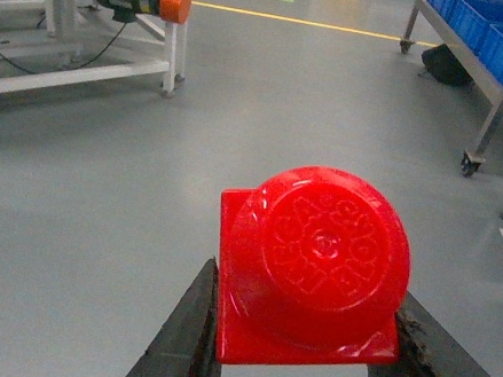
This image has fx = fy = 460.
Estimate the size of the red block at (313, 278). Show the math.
True span ≈ 3.2 cm
Endpoints: (313, 167), (313, 363)
Apparent span = 363 - 167 = 196 px
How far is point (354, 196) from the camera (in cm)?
7.6
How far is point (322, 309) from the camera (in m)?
0.067
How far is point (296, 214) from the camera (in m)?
0.072
